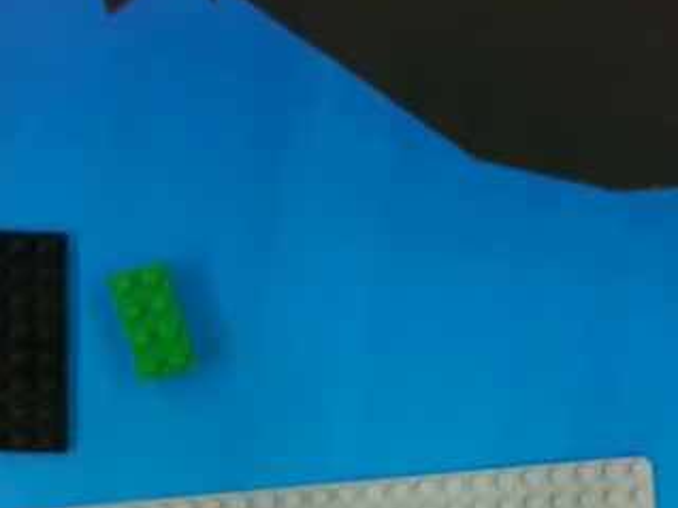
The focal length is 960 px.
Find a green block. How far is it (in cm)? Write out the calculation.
Position in the image: (141, 287)
Edge pixels: (136, 270), (169, 373)
Size in the image = sqrt((169 - 136)**2 + (373 - 270)**2) = 108 px
True size ~ 3.1 cm
Distance from the camera = focal length * true size / size in the image = 960 * 3.1 / 108 = 27.6 cm
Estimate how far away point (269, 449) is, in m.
0.287
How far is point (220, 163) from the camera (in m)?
0.278
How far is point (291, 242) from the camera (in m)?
0.281
